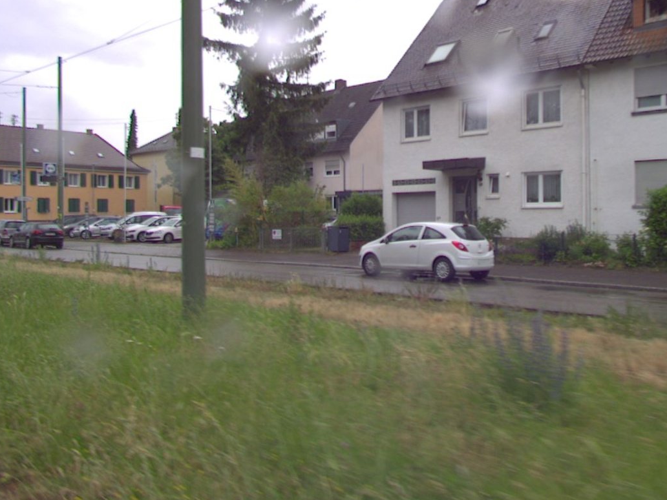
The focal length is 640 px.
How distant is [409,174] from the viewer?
86.7ft

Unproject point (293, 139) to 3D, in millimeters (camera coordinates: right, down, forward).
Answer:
(-1844, -5161, 30908)

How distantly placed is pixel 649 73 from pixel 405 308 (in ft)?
45.4

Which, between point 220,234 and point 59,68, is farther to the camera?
point 59,68

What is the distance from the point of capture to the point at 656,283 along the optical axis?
14.5 m

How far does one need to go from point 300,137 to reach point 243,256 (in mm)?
6511

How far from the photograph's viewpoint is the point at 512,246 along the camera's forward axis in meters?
23.1

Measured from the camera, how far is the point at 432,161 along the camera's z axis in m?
25.5

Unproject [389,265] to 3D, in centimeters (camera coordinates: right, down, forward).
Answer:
(152, 40, 1712)

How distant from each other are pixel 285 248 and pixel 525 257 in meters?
13.4

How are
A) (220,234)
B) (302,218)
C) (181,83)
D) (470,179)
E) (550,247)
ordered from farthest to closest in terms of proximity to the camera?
(220,234), (302,218), (470,179), (550,247), (181,83)

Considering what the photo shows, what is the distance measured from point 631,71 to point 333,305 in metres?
14.5

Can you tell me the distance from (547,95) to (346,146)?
31.9 metres

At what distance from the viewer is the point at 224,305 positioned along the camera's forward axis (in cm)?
864

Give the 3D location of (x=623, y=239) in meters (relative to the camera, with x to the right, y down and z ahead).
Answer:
(9.34, -0.32, 20.02)

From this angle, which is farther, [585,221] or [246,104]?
[246,104]

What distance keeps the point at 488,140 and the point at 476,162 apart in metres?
1.05

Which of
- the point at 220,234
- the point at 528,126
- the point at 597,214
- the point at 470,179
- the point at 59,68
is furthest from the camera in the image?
the point at 59,68

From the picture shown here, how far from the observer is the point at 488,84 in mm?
23435

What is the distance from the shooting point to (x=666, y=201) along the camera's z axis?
55.8ft

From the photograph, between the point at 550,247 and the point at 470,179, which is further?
the point at 470,179

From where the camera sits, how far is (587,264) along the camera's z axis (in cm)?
1799

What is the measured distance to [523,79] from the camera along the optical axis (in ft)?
73.3
